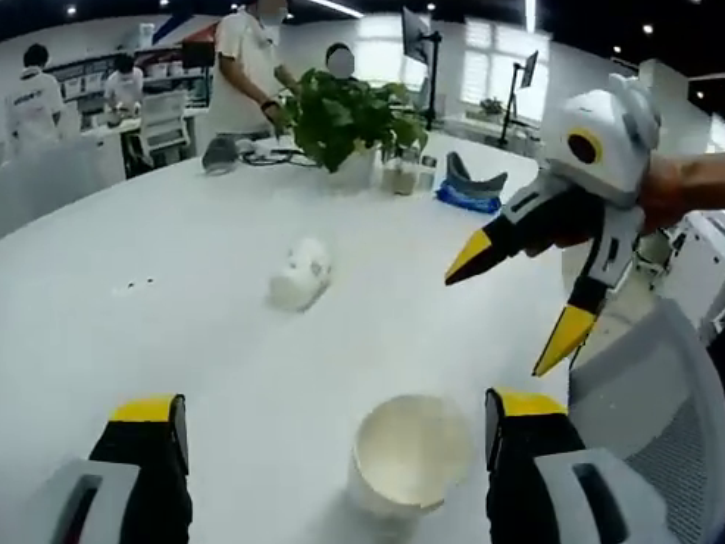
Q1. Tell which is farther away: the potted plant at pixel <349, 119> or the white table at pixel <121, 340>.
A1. That would be the potted plant.

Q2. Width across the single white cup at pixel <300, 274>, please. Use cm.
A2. Close to 6.1 cm.

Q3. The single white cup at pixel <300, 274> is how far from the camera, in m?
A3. Close to 0.385 m.

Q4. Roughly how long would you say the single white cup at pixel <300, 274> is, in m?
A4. It's about 0.103 m long.

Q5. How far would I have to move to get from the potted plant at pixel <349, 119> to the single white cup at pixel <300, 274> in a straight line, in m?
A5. Somewhere around 0.429 m.

